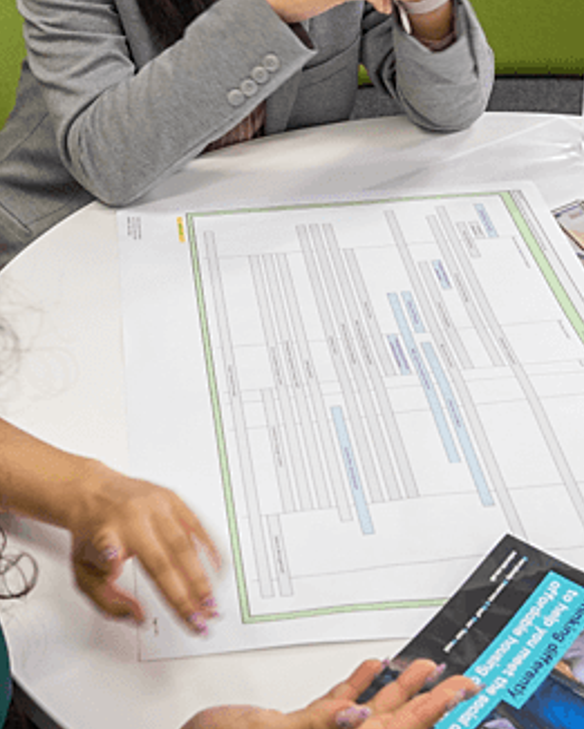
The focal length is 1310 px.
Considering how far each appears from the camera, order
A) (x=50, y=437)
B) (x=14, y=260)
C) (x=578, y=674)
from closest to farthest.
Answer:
(x=578, y=674)
(x=50, y=437)
(x=14, y=260)

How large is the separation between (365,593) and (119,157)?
0.65 m

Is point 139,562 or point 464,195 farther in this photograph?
point 464,195

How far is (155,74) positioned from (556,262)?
0.48 metres

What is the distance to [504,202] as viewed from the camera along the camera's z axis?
143 centimetres

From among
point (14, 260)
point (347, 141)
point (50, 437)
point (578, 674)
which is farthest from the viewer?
point (347, 141)

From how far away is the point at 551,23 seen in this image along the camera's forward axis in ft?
8.04

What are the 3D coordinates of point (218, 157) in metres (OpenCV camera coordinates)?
(-0.09, -0.25, 1.56)

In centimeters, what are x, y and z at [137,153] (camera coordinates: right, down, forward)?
(-17, -23, 141)

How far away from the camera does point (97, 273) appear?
1316 mm

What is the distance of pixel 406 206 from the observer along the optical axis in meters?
1.42

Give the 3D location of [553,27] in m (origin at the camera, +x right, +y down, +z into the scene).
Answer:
(0.49, -0.63, 2.45)

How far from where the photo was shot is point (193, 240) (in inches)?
53.9

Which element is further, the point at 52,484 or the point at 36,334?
the point at 36,334

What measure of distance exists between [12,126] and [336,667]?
102 centimetres

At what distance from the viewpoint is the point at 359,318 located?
1.24 m

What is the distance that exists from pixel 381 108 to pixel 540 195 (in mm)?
1117

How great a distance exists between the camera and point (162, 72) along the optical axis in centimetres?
143

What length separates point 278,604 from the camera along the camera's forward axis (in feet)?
3.12

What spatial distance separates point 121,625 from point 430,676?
0.73 feet

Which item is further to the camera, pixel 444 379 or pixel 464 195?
pixel 464 195

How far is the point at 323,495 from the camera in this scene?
1.04 metres

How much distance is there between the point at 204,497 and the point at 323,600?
0.14 meters
